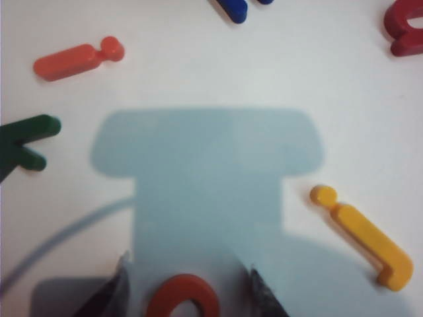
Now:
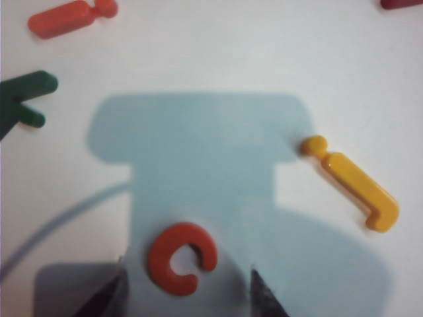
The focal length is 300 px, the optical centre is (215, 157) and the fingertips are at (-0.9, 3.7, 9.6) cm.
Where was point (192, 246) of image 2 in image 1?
[194, 303]
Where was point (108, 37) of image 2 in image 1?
[113, 81]
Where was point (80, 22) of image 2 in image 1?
[86, 64]
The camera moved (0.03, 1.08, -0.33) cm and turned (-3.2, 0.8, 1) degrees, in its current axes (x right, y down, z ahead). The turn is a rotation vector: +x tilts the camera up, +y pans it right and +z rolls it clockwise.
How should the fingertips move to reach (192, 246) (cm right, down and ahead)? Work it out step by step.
Match in image 1: (194, 303)
Lens distortion: small
Corrected for the turn = (194, 303) rotated by (3.2, -0.8, -1) degrees = (193, 283)
Parallax in y = 283 - 246 = 37 px
Pixels from centre = 283 - 157 = 126 px
Depth = (focal length · move down - pixels from centre · move ahead) / parallax = (300 · 1.08 - 126 · (-0.33)) / 37 = (324 - (-41.58)) / 37 = 365.58 / 37 = 9.9 cm
Right of the camera = (x - centre x) · depth / focal length = (192 - 215) · 9.9 / 300 = -0.8 cm
Down from the camera = (y - centre y) · depth / focal length = (246 - 157) · 9.9 / 300 = 2.9 cm
From the fingertips = (right, down, depth) - fingertips = (-0.8, 2.9, 9.9) - (-0.9, 3.7, 9.6) = (0.1, -0.8, 0.3) cm
Between the fingers? maybe
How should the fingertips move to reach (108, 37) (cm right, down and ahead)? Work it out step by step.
Match in image 1: (113, 81)
Lens distortion: small
Corrected for the turn = (113, 81) rotated by (3.2, -0.8, -1) degrees = (105, 64)
Parallax in y = 64 - 37 = 27 px
Pixels from centre = 64 - 157 = -93 px
Depth = (focal length · move down - pixels from centre · move ahead) / parallax = (300 · 1.08 - (-93) · (-0.33)) / 27 = (324 - 30.69) / 27 = 293.31 / 27 = 10.9 cm
Right of the camera = (x - centre x) · depth / focal length = (108 - 215) · 10.9 / 300 = -3.9 cm
Down from the camera = (y - centre y) · depth / focal length = (37 - 157) · 10.9 / 300 = -4.4 cm
From the fingertips = (right, down, depth) - fingertips = (-3.9, -4.4, 10.9) - (-0.9, 3.7, 9.6) = (-3.0, -8.1, 1.3) cm
Between the fingers? no
